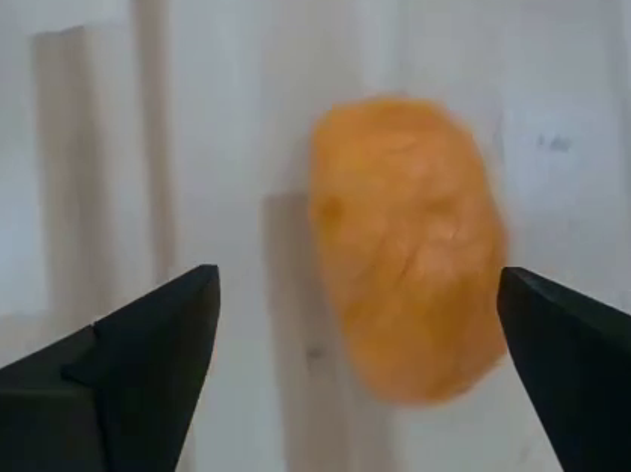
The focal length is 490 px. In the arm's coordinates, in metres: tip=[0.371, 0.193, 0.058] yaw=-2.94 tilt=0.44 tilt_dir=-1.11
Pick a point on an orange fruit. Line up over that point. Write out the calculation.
Orange fruit: at (409, 245)
Spot straight below the gripper: (364, 278)
Gap right in the picture ≈ 0.011 m
Gap up in the picture ≈ 0.009 m
Picture right, in the arm's axes = (cos(yaw), sin(yaw)) = (cos(-2.94), sin(-2.94)) = (-0.980, -0.200)
Picture up, in the arm's axes = (-sin(yaw), cos(yaw)) = (0.200, -0.980)
Move = gap right · picture right + gap up · picture up = 0.011 · (-0.980, -0.200) + 0.009 · (0.200, -0.980) = (-0.009, -0.011) m
Target = tip + move = (0.371, 0.193) + (-0.009, -0.011) = (0.362, 0.182) m
Length of the move = √((-0.009)² + (-0.011)²) = 0.014 m
Lined up to begin with (within 0.02 m)? 0.014 < 0.02, so yes
